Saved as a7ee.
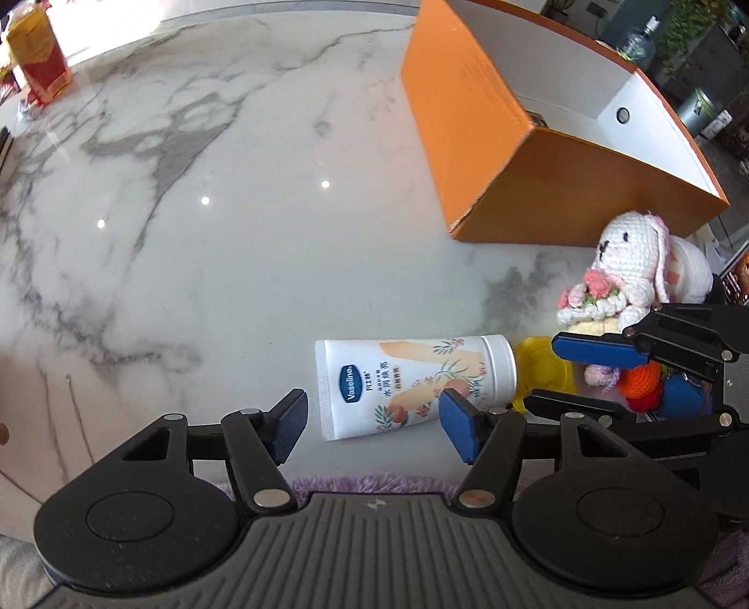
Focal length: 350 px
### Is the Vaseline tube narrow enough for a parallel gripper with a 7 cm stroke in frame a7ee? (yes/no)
Yes.

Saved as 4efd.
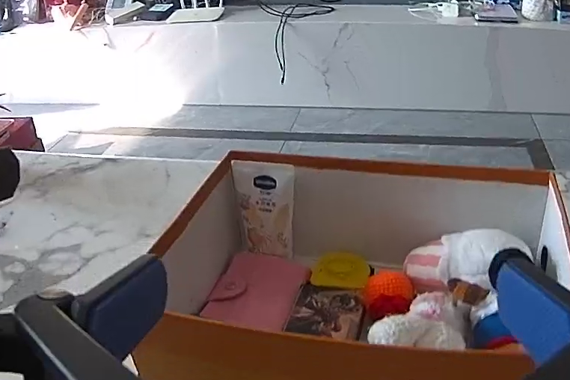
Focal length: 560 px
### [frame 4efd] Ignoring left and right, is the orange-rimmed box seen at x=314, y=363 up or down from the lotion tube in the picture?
Down.

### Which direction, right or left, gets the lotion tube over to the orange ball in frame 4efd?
Right.

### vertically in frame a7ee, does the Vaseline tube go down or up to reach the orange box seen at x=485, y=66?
Up.

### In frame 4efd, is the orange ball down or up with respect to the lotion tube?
Down.

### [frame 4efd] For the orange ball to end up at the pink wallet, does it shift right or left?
Left.

